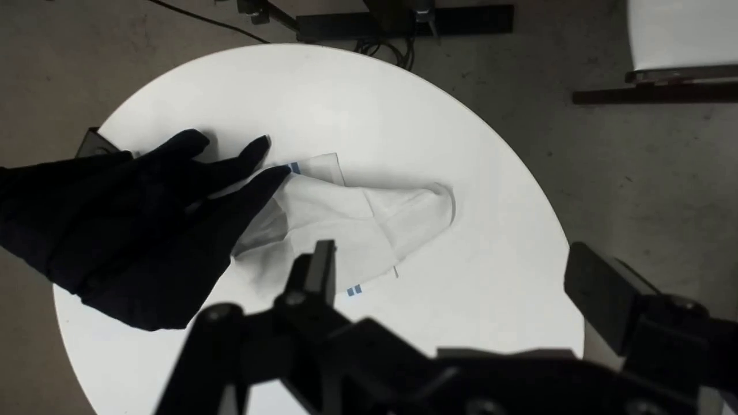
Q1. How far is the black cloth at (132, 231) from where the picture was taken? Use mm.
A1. approximately 475 millimeters

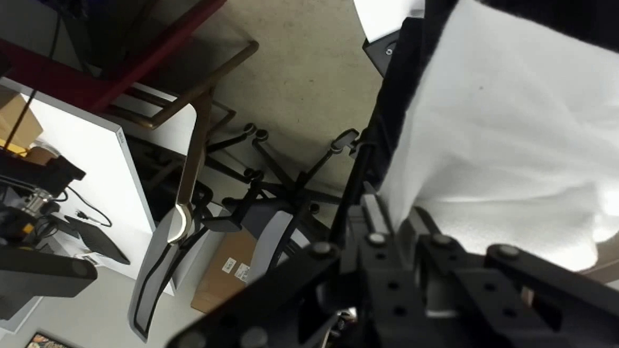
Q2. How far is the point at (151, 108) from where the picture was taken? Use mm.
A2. approximately 1350 millimeters

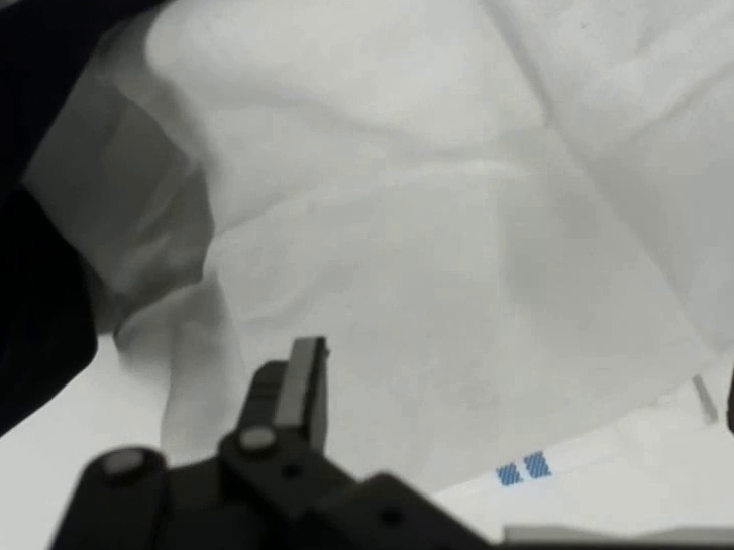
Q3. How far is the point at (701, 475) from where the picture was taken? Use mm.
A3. approximately 275 millimeters

